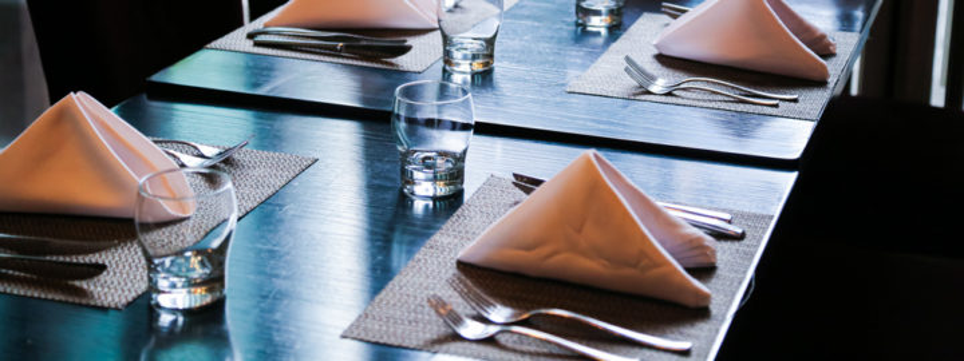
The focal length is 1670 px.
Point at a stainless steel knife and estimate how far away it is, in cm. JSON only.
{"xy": [322, 35], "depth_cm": 213.9}
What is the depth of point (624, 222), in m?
1.49
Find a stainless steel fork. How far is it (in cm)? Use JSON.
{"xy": [521, 314], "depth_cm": 142.4}
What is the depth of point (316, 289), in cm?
147.7
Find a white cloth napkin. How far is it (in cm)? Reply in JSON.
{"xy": [597, 235], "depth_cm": 149.1}
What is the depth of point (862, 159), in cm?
230.3
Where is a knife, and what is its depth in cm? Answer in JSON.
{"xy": [674, 210], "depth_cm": 160.5}
